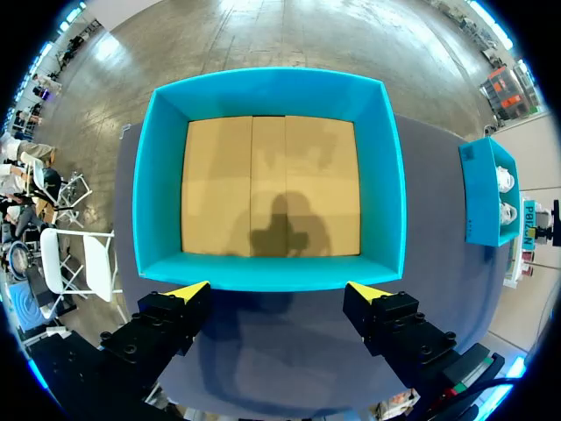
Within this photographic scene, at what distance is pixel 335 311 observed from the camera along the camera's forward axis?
1.125 ft

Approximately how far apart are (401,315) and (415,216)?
38.9 centimetres

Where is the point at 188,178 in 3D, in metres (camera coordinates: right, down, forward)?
(-0.180, -0.073, 0.335)

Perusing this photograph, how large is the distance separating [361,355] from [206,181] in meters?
0.56

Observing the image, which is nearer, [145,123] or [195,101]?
[145,123]

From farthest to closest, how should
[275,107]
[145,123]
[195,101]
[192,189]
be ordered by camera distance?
1. [192,189]
2. [275,107]
3. [195,101]
4. [145,123]

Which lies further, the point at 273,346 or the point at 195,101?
the point at 273,346

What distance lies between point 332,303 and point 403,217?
0.23 metres

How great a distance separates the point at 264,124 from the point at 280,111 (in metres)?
0.04

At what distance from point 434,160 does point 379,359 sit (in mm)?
566

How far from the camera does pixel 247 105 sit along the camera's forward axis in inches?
11.77

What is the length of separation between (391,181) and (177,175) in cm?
37.0

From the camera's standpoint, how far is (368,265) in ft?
0.85

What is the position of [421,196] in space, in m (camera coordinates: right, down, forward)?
(0.338, -0.043, 0.345)

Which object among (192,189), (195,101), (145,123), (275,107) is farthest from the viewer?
(192,189)

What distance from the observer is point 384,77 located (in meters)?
1.07

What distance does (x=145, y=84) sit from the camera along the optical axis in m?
1.07

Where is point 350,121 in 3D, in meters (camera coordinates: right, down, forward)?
(0.151, -0.198, 0.337)

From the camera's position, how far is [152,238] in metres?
0.24

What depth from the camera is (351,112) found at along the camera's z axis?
11.94 inches

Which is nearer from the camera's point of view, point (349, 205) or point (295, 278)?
point (295, 278)

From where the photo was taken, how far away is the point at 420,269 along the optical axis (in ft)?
1.13

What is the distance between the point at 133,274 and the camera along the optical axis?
33.9 centimetres
